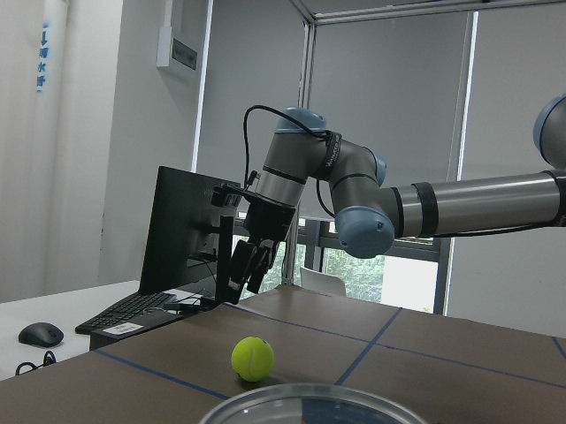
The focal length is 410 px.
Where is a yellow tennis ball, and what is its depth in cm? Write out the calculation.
Location: (252, 353)
Endpoints: (243, 378), (262, 339)
Size in pixels = sqrt((262 - 243)**2 + (378 - 339)**2) = 43 px
Real size ~ 6.4 cm
Depth = focal length * real size / size in pixels = 410 * 6.4 / 43 = 61.0 cm
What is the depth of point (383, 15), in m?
1.305
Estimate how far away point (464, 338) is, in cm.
99.6
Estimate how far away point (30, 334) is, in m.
0.957
